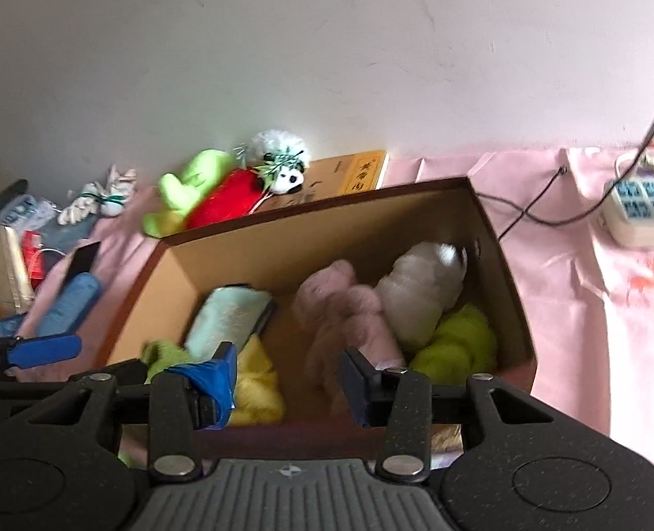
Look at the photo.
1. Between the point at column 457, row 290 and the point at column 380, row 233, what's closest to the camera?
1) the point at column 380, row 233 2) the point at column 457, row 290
2)
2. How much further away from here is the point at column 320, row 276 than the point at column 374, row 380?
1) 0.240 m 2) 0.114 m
1)
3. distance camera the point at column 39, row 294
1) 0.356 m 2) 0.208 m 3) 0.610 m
3)
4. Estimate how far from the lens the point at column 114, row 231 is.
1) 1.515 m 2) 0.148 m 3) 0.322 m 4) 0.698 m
4)
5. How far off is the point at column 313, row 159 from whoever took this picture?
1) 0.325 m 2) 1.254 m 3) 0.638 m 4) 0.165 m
3)
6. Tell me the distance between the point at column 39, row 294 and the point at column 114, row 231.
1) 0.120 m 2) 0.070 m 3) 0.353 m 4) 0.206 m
4)
